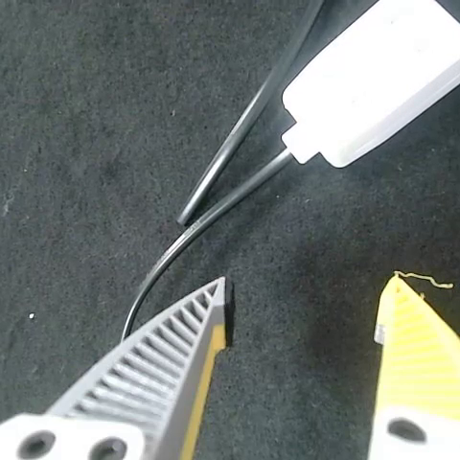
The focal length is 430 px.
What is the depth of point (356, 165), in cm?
14.0
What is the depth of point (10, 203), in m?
0.199
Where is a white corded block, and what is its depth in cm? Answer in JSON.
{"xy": [404, 55], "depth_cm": 12.0}
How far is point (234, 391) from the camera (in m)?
0.146
